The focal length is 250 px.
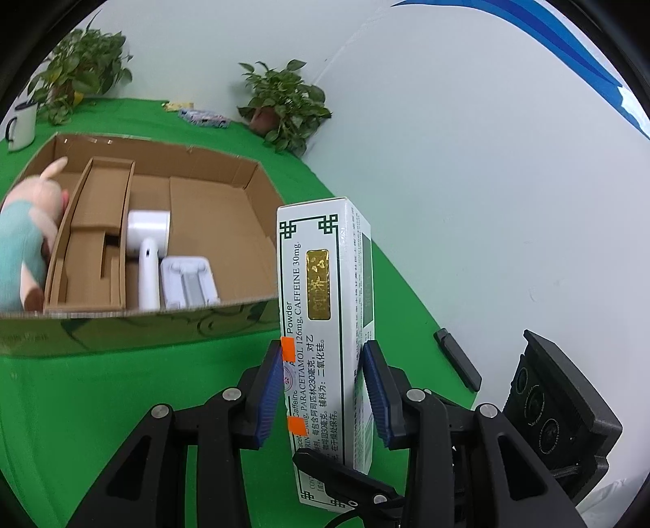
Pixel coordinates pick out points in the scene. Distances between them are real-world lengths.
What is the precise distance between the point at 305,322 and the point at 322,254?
3.0cm

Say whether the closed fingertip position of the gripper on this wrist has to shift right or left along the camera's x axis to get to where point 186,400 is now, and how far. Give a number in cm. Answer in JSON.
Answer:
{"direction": "left", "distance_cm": 14.2}

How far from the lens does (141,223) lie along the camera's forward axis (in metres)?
0.253

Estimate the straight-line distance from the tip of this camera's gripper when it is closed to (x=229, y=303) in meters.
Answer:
0.143

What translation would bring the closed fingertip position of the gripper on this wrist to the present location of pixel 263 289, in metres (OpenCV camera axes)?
(-0.096, -0.021, 0.261)

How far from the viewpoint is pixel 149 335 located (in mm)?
204

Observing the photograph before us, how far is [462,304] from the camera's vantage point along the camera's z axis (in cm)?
67.5

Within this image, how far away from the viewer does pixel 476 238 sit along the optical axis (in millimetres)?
636

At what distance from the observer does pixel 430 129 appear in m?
0.701

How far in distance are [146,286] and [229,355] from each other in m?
0.130

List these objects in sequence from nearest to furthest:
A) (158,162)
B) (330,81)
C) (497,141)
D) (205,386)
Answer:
(205,386)
(158,162)
(497,141)
(330,81)

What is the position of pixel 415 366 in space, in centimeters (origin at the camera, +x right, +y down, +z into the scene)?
(20.2, 18.8, 49.9)

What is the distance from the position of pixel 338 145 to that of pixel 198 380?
3.505ft

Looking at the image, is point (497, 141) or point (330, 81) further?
point (330, 81)

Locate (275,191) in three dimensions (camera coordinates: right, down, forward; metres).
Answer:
(-0.099, -0.183, 0.484)

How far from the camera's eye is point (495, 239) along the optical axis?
0.593 meters

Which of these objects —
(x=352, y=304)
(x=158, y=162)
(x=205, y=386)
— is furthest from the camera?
(x=158, y=162)

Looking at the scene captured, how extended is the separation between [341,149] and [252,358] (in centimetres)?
98.0

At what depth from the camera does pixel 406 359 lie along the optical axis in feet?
1.630

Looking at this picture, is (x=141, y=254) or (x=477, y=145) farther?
(x=477, y=145)

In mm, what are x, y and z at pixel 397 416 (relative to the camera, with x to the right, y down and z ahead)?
(24, 43, 68)

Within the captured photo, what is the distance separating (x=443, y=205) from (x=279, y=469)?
79.0cm

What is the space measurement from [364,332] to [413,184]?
0.797 metres

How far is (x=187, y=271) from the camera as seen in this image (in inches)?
11.60

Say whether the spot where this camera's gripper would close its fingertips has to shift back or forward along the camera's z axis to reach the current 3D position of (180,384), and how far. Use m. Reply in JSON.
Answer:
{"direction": "forward", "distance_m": 0.087}

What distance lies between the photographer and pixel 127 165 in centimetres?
29.2

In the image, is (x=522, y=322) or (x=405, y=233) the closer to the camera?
(x=522, y=322)
